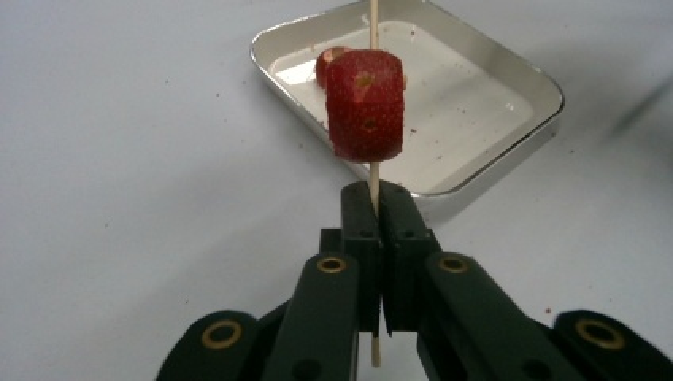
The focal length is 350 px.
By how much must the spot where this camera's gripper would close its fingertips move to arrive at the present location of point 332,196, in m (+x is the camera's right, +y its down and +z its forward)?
(-0.012, -0.005, 0.053)

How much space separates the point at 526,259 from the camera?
0.158m

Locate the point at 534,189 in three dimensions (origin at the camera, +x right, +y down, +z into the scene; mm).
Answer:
(105, -1, 183)

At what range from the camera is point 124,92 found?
192 mm

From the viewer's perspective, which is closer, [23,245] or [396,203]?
[396,203]

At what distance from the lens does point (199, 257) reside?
0.142 meters

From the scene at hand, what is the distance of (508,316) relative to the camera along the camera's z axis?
0.181 ft

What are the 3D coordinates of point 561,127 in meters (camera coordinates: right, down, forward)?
(0.142, -0.040, 0.217)

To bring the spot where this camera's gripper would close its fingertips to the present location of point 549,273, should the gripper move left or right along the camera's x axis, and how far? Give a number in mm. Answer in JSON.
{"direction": "right", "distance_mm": 87}

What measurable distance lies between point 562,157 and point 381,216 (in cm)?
16.7

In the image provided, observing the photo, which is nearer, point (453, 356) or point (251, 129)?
point (453, 356)

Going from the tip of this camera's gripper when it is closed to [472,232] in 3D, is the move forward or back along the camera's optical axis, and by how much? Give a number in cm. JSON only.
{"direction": "forward", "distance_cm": 5.0}

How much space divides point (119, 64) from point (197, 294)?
15.8 cm

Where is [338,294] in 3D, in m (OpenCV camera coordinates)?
(0.000, 0.019, 0.062)

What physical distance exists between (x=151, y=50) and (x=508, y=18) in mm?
285

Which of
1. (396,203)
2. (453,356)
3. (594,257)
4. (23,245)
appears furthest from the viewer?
(594,257)

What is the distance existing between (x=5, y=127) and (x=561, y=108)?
11.59 inches

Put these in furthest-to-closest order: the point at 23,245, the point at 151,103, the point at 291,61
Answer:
1. the point at 291,61
2. the point at 151,103
3. the point at 23,245

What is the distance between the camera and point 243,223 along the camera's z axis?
0.502ft

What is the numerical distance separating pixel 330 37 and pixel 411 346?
20.2 cm

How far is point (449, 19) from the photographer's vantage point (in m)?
0.247

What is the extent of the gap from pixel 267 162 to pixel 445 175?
9.2 cm

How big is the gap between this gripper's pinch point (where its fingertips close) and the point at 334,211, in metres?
0.049

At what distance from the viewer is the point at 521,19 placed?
0.976 feet

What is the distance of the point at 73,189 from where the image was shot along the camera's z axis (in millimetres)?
153

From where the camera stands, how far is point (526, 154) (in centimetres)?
19.8

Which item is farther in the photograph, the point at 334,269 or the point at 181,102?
the point at 181,102
